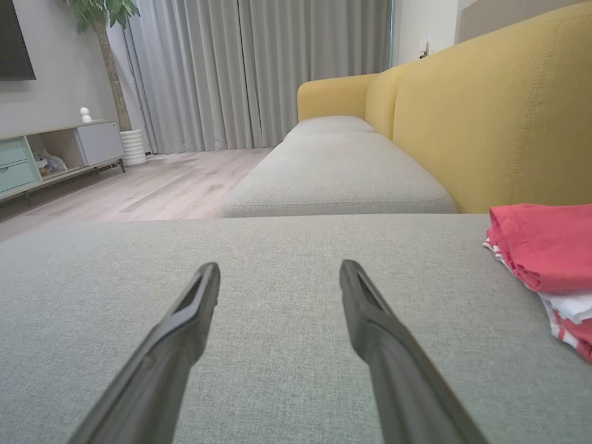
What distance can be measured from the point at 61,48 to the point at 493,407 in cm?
372.9

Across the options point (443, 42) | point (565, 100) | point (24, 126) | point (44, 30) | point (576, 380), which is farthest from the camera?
point (44, 30)

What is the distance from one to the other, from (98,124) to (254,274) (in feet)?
9.912

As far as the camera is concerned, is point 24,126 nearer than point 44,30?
Yes

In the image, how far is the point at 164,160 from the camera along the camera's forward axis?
351.3cm

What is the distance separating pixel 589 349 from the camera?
0.669 ft

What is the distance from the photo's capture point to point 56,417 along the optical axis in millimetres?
182

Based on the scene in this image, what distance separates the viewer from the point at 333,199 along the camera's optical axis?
2.256 feet

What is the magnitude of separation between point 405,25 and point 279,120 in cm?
157.7

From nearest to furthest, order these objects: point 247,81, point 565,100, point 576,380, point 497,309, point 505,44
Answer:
point 576,380, point 497,309, point 565,100, point 505,44, point 247,81

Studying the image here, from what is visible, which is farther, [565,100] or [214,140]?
[214,140]

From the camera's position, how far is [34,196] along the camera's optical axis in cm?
232.4

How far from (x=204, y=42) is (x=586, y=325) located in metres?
4.107

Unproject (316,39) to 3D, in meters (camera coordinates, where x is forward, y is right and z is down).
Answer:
(3.409, 0.209, -1.953)

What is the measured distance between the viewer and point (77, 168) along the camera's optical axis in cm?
246.6

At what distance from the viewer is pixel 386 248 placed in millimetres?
356

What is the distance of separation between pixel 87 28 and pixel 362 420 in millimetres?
4020

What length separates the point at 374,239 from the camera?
382 mm

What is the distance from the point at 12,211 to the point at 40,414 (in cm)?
256.1

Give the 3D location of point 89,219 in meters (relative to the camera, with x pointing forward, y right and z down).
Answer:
(1.719, -1.230, -0.020)

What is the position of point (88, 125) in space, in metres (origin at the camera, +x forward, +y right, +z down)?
(2.514, -1.770, -0.829)

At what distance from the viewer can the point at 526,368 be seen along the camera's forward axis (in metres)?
0.203
